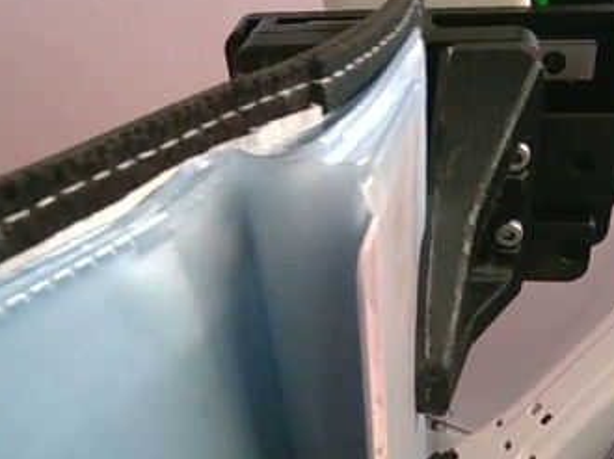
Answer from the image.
Of the surface at (220, 19) and the surface at (609, 90), the more distant from the viewpoint is the surface at (220, 19).
Looking through the camera, the surface at (194, 257) is about 7.6cm away.
The depth of the surface at (332, 396) is 8.3cm.
Measured from the camera, the surface at (26, 283) is 6.2cm away.
